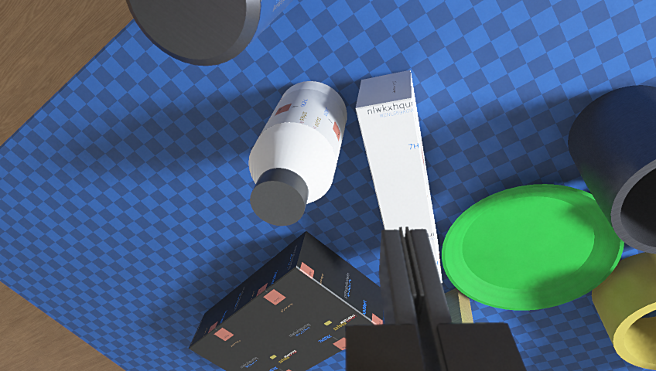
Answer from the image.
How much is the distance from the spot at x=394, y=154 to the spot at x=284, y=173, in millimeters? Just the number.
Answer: 82
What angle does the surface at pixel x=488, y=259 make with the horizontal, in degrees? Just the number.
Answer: 0
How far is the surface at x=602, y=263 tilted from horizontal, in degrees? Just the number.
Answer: 32
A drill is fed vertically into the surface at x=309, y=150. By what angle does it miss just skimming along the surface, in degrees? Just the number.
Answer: 30
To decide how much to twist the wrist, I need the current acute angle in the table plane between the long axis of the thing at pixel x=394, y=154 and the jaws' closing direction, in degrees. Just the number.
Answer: 77
